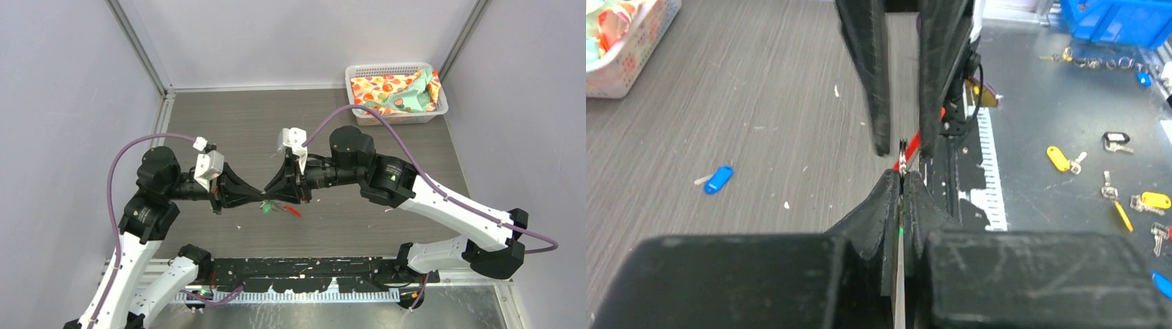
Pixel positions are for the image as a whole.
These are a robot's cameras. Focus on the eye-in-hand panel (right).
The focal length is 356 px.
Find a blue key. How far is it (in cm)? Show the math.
Position in the image: (718, 179)
Edge pixels: (706, 193), (730, 167)
Apparent span = sqrt((730 - 706)**2 + (193 - 167)**2) = 35 px
True span ~ 4.9 cm
Distance = focal length * true span / apparent span = 356 * 4.9 / 35 = 49.8 cm
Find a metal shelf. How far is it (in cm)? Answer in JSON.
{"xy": [1050, 116], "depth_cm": 65.3}
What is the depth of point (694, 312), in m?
0.03
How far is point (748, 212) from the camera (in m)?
0.49
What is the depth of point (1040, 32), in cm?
81.1
